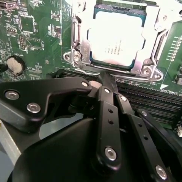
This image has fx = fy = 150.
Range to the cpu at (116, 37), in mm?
~130 millimeters
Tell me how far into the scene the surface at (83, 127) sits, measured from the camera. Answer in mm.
~83 millimeters
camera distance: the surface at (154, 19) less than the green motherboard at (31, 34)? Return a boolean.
true
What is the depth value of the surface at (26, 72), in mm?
~190 millimeters
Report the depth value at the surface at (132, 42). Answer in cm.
~12.9 centimeters
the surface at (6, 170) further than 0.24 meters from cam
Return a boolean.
false
